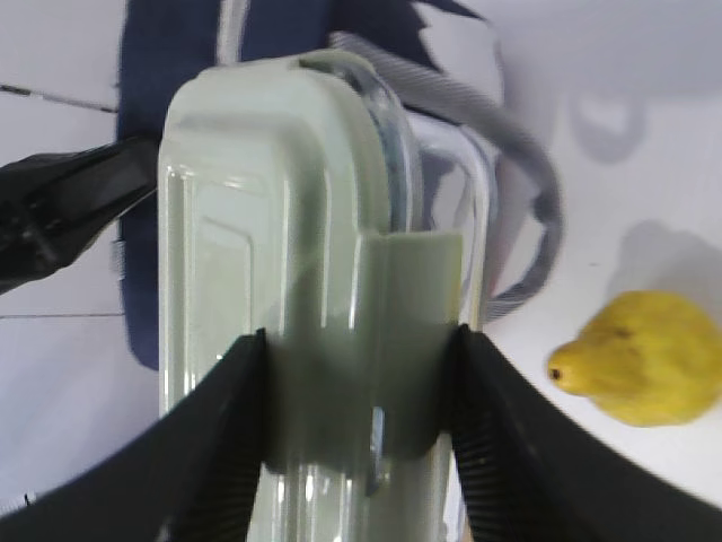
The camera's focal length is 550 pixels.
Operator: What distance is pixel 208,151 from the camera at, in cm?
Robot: 13.1 cm
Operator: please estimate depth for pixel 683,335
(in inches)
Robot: 10.6 in
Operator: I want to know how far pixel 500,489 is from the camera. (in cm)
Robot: 8.2 cm
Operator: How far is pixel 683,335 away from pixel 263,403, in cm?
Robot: 23.8 cm
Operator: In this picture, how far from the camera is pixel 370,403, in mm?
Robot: 104 mm
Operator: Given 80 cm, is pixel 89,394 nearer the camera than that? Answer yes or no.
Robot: no
